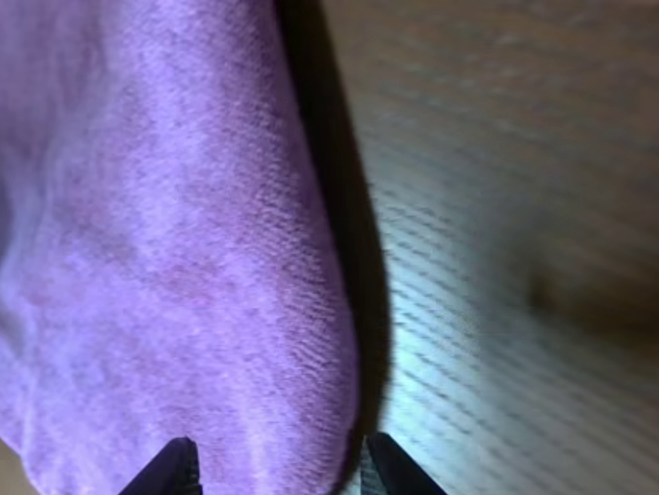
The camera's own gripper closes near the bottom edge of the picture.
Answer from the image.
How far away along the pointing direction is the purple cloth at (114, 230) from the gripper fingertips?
About 10.3 cm along the axis.

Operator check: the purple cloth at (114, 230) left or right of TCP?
The purple cloth at (114, 230)? left.

